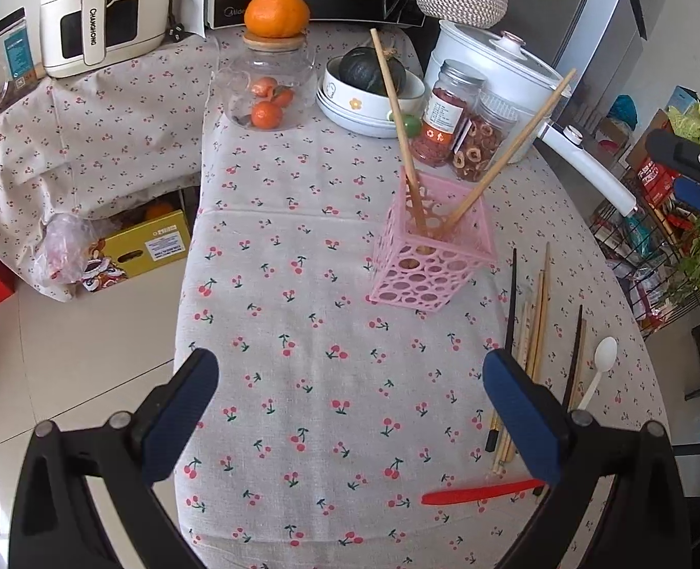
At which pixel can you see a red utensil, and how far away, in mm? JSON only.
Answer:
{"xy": [481, 492], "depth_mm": 202}

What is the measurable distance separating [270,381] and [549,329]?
0.984 feet

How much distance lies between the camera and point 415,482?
0.21 meters

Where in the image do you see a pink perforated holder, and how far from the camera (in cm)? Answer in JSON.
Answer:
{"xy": [433, 258], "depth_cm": 21.9}

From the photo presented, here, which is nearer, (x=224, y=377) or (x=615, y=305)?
(x=224, y=377)

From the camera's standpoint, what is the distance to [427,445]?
22.5cm

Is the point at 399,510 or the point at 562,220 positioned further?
the point at 562,220

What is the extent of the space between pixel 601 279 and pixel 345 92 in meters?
0.46

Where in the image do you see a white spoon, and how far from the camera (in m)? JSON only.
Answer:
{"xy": [600, 366], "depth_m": 0.278}

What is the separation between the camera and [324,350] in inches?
9.96

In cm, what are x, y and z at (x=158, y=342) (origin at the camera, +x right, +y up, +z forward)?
(-36.0, -11.5, 50.9)

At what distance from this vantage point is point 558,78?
33.7 centimetres

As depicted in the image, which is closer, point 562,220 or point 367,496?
point 367,496

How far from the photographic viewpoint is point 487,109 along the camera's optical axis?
0.32 meters

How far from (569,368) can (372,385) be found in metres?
0.23

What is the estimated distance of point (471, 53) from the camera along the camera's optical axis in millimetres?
313

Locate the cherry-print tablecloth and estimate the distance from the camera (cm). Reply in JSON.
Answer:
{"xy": [312, 350], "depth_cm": 25.1}

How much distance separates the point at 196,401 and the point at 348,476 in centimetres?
16.2

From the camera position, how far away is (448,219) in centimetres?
25.6

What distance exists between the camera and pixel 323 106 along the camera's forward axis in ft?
1.27

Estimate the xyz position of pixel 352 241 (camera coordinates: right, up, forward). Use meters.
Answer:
(0.002, 0.043, 0.314)
